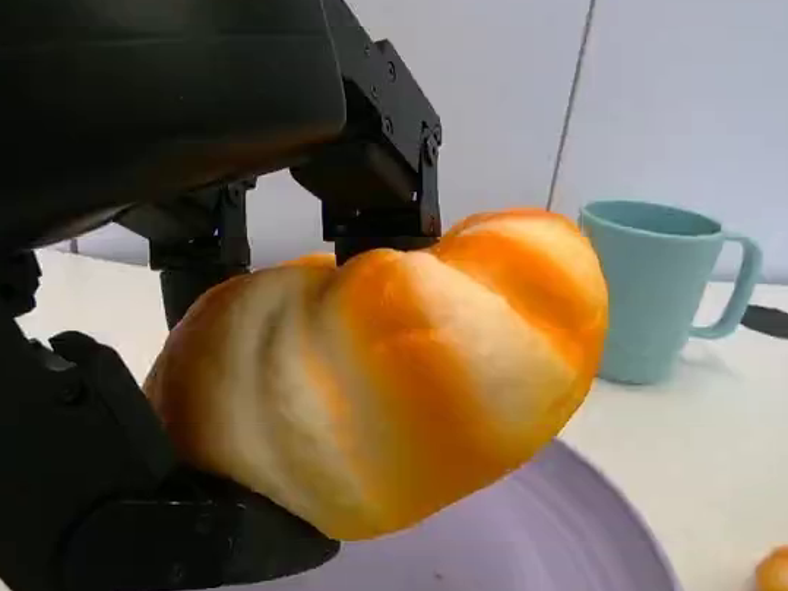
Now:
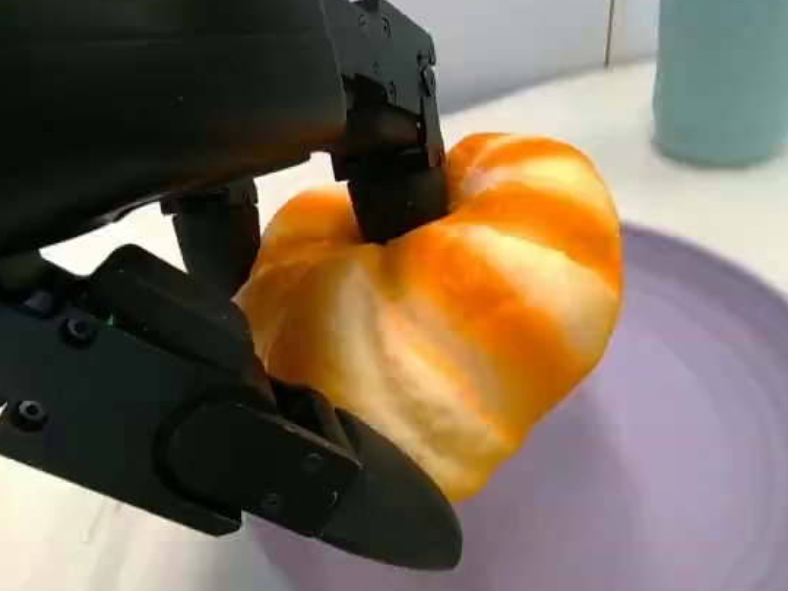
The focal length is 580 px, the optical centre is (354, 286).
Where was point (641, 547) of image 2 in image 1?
out of view
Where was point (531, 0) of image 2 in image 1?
[480, 198]
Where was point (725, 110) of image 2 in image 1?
[624, 332]
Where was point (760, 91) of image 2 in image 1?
[653, 323]
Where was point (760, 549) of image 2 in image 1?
out of view
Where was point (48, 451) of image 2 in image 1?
on the gripper
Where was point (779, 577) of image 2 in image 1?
out of view
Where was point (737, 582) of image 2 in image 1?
out of view
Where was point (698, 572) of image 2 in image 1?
out of view
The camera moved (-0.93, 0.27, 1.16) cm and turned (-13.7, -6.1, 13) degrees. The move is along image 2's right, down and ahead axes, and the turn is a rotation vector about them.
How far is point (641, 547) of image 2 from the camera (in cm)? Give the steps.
In image 1: out of view, so can't triangulate
Estimated depth: about 16.8 cm
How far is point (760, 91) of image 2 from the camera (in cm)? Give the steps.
In image 1: (653, 323)
Lens distortion: too large to triangulate
Estimated depth: about 28.7 cm
